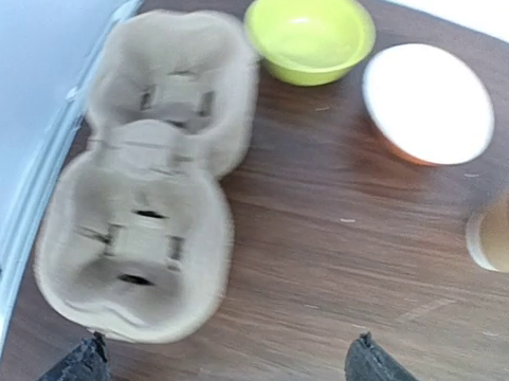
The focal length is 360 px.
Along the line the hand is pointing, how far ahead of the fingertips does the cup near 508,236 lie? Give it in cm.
Still 11.1 centimeters.

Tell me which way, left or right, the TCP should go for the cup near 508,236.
The answer is right.

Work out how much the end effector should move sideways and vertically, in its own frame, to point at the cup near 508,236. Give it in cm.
Move the gripper 21.3 centimeters to the right and 4.1 centimeters down.

